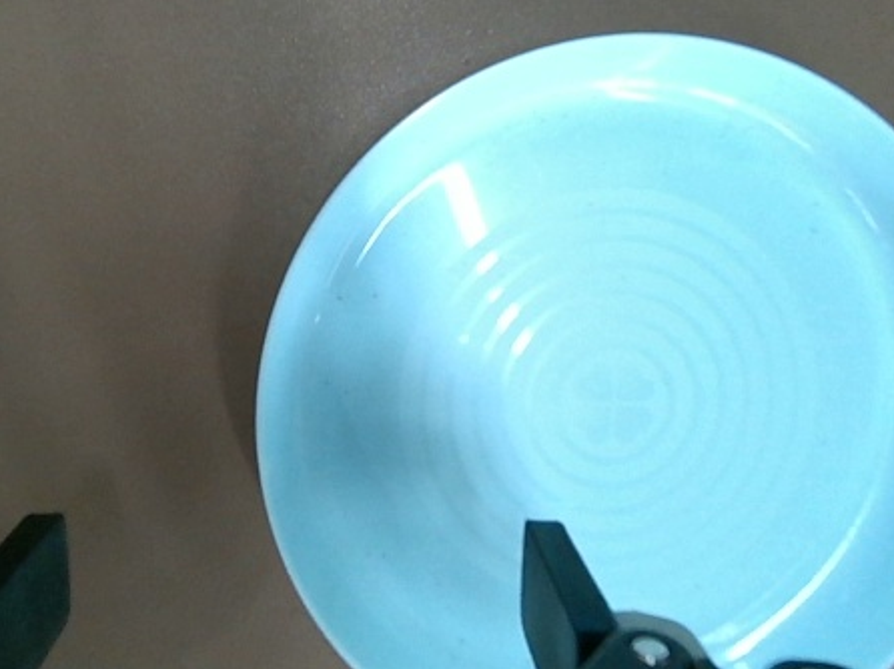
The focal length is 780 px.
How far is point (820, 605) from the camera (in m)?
0.205
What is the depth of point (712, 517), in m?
0.204
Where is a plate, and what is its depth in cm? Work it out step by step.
Location: (644, 295)
Edge pixels: (576, 40), (657, 613)
Size in the image = √((657 - 576)² + (613 - 40)²) = 579 px
Actual size ≈ 15.1 cm
Distance from the camera = focal length · actual size / size in the image = 780 · 15.1 / 579 = 20.3 cm
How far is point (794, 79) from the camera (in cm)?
18.2
